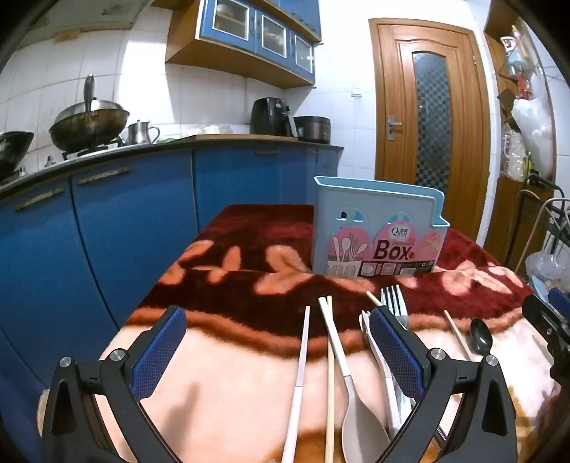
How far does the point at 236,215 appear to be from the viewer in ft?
1.580

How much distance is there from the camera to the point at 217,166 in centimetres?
69.4

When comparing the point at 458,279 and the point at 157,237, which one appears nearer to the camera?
the point at 458,279

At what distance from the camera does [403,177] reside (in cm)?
131.6

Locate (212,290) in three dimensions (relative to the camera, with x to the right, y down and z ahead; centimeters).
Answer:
(-7.4, 5.1, 23.0)

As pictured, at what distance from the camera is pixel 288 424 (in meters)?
0.102

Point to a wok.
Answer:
[89,124]

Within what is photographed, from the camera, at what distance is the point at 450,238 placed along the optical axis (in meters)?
0.344

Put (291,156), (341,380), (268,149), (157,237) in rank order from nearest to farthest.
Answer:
(341,380) < (157,237) < (268,149) < (291,156)

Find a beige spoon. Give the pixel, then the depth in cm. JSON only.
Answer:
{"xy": [360, 417], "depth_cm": 10.1}

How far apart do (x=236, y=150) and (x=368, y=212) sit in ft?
2.136

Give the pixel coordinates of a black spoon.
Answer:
(480,337)

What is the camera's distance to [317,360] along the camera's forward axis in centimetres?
14.9

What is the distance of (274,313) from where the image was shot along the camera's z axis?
19.8 cm

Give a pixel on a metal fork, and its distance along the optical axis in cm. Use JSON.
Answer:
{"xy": [393, 299], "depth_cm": 18.9}

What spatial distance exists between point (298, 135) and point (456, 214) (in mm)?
1240

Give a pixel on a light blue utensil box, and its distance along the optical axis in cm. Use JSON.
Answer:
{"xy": [377, 234], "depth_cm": 23.3}

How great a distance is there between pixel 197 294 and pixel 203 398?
125 mm

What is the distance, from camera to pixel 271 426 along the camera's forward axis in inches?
3.94

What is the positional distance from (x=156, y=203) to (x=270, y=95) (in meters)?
1.410

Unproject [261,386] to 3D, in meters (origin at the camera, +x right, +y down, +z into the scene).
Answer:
(-0.013, 0.099, 0.129)

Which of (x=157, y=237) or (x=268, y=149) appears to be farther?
(x=268, y=149)
